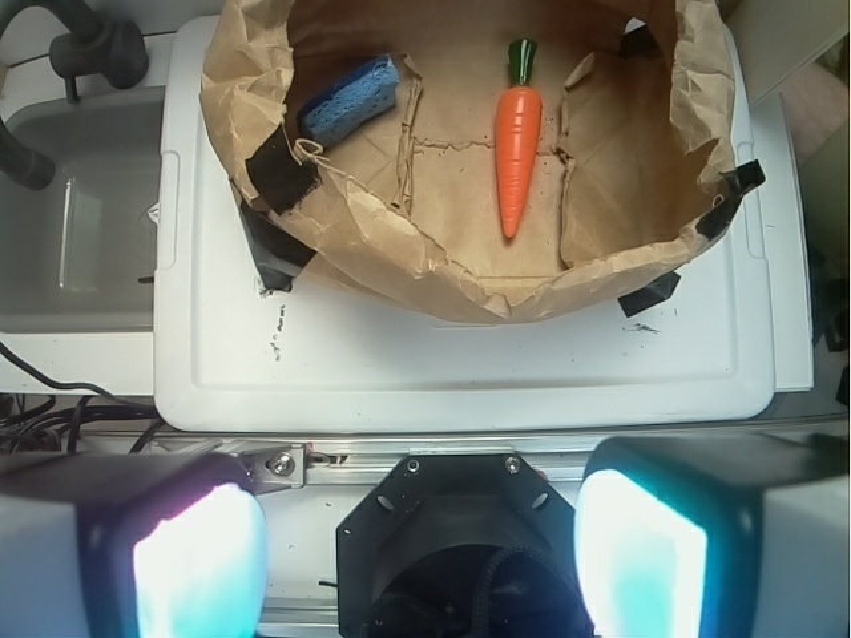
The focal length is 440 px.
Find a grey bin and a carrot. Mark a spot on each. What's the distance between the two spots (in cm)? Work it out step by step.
Grey bin: pixel (73, 212), depth ≈ 32.0 cm
Carrot: pixel (516, 145), depth ≈ 26.8 cm
Gap in the image plane ≈ 32.5 cm
Depth gap = 32.0 - 26.8 = 5.2 cm
Straight-line distance = sqrt(gap in the image plane^2 + depth gap^2) = sqrt(32.5^2 + 5.2^2) = 32.9 cm
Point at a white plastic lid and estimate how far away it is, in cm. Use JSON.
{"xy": [452, 372], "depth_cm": 27.9}
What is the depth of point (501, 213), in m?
0.278
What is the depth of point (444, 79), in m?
0.293
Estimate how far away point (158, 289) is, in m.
0.286
